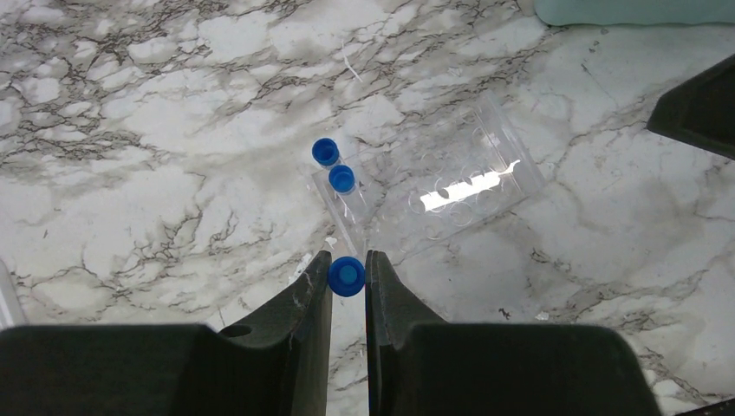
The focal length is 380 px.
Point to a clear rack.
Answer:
(459, 185)

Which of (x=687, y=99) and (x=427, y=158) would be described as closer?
(x=687, y=99)

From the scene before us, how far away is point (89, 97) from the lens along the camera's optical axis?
29.7cm

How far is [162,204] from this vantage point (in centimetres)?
28.1

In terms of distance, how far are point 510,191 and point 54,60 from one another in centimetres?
37.7

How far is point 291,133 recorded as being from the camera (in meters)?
0.286

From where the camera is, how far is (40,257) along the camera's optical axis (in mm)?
278

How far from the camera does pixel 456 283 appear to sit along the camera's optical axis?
0.264m

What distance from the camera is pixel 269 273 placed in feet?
0.886

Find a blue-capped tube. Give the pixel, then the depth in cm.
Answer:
[347, 276], 12.3 cm

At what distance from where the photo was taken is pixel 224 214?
0.278 metres

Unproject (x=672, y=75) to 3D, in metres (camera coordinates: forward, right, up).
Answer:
(0.282, 0.229, 0.104)

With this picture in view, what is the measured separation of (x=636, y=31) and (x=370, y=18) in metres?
0.208

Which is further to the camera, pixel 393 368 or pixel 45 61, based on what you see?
pixel 45 61

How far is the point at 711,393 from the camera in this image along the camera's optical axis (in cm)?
24.7

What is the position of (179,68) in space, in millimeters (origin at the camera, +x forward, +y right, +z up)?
(298, -153, 115)

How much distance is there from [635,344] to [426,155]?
19.4 centimetres

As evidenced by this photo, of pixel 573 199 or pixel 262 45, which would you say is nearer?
pixel 573 199

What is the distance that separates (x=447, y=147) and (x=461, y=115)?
28 mm
